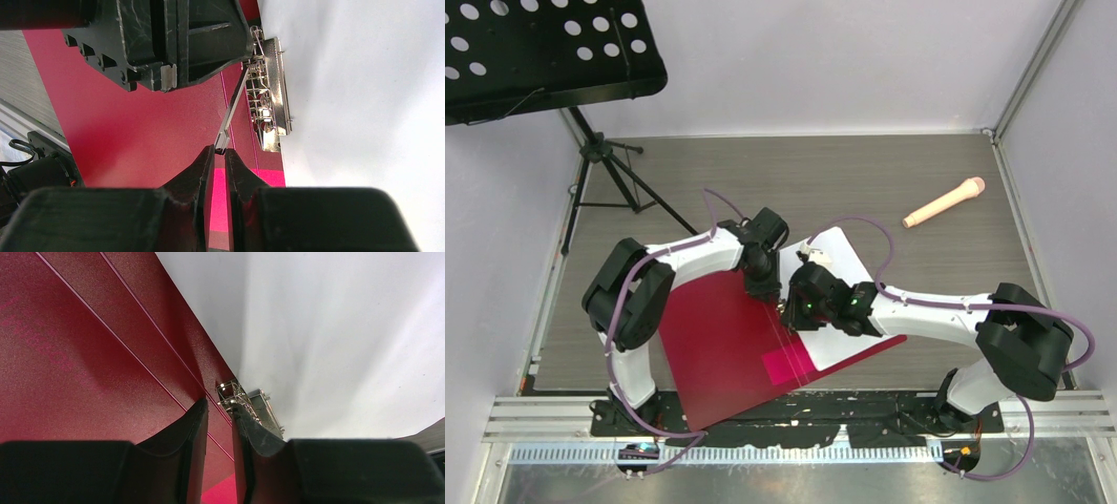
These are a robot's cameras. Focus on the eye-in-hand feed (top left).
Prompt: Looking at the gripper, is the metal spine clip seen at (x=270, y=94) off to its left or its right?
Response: Right.

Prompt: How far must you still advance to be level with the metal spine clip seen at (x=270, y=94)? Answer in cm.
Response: 4.3cm.

